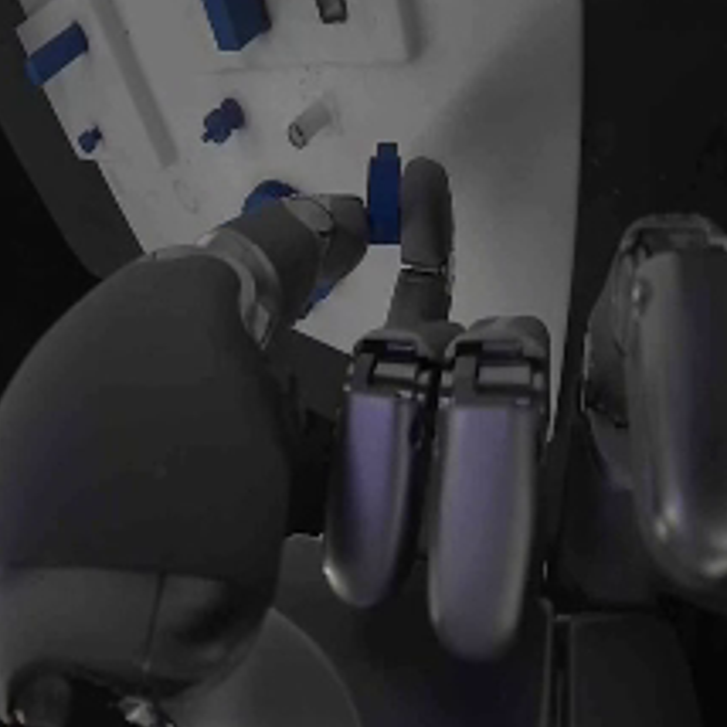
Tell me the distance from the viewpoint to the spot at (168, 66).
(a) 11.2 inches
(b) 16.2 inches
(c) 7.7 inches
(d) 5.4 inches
c

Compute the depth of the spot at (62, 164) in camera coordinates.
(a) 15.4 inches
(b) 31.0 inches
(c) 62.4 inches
a

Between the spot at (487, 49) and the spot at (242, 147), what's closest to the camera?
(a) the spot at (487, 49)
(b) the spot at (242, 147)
a

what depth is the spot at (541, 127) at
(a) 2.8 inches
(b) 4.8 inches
b

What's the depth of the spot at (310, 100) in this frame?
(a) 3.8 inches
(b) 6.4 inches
b

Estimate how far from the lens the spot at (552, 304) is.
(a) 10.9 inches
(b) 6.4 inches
b

